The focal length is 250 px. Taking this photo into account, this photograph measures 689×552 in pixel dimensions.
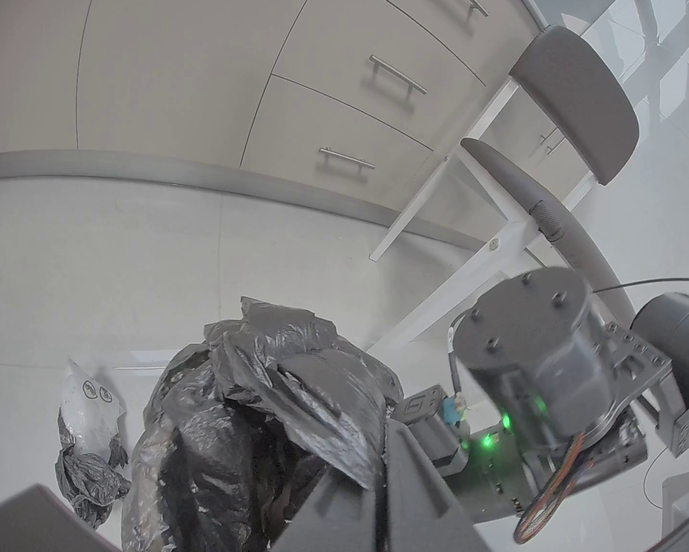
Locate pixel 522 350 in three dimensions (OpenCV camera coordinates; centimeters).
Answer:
(5.5, 2.3, 6.4)

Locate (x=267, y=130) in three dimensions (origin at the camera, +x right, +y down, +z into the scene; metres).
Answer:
(-0.169, -0.308, 0.491)

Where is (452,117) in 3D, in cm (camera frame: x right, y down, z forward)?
(25.9, -40.7, 54.0)

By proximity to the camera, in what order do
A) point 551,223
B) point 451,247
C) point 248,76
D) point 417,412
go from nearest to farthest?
point 417,412, point 551,223, point 248,76, point 451,247

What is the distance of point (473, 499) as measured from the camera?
0.290 feet

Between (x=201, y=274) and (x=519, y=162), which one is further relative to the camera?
(x=519, y=162)

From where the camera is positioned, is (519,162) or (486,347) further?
(519,162)

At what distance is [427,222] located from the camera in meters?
0.92

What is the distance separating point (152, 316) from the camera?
369 mm

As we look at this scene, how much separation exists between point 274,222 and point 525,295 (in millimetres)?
638

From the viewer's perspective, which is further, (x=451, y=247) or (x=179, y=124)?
(x=451, y=247)

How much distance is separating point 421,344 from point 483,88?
68.6 centimetres

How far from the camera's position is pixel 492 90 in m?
0.48

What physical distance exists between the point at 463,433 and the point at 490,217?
103.8 cm

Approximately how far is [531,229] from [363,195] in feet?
1.75

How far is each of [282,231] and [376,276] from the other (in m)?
0.29

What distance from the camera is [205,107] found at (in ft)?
1.35

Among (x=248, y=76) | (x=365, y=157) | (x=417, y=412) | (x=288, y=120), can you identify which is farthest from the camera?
(x=365, y=157)

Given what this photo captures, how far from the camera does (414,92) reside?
477 millimetres

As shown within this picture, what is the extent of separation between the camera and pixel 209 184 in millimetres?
591

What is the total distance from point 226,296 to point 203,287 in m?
0.05

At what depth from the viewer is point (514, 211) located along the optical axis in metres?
0.24

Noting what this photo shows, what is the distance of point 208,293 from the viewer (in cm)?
44.6
